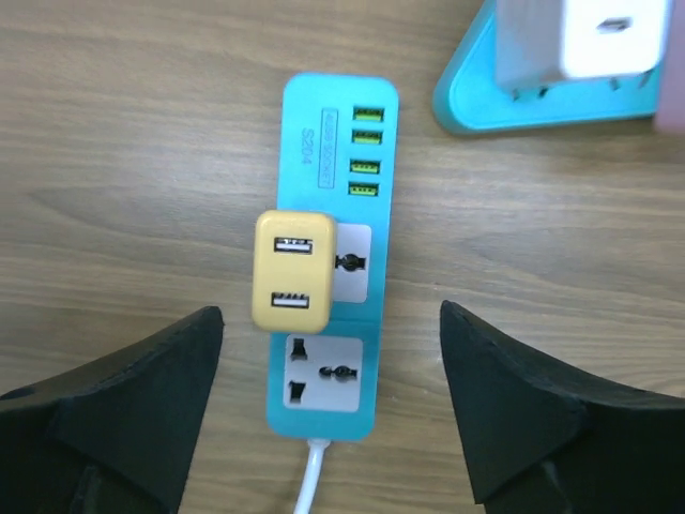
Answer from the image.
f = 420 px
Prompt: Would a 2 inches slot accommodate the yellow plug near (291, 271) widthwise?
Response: yes

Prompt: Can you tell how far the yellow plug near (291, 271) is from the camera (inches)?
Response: 5.4 inches

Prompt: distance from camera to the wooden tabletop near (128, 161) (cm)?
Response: 20.8 centimetres

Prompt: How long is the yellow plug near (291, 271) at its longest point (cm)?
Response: 3.9 centimetres

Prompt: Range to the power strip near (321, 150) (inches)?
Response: 7.1 inches

